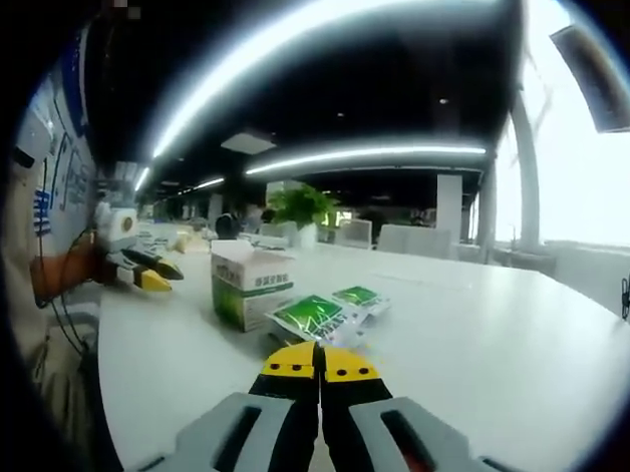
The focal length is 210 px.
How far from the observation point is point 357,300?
0.252 meters

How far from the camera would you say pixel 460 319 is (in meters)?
0.239

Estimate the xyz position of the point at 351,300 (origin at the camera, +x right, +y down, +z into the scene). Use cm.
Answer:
(4.5, 8.0, 25.2)

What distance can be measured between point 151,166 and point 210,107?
2.692 meters

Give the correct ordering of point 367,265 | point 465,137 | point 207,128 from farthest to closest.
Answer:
point 207,128
point 465,137
point 367,265

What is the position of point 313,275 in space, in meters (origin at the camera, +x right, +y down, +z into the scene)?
(-0.004, 0.093, 0.502)

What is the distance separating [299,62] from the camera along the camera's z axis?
1.845 metres

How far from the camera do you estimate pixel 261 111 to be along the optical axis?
2.880 m

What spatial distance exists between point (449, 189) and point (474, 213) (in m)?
0.780

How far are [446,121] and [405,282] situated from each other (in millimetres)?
3243

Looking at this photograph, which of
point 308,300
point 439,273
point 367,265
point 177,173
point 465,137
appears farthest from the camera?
point 177,173

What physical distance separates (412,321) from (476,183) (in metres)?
5.072

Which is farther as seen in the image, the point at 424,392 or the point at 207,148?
the point at 207,148

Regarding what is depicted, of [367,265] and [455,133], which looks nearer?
[367,265]

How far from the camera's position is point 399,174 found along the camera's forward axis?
4365 mm

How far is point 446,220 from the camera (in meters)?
3.867

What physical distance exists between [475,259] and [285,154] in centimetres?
399.9

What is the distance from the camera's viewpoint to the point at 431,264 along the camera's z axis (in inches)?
29.57

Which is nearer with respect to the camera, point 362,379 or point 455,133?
point 362,379

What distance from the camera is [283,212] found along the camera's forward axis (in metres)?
0.993

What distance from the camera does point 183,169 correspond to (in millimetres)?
4602

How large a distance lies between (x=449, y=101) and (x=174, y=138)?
15.881ft

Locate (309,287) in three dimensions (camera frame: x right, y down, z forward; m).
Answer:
(-0.011, 0.098, 0.400)
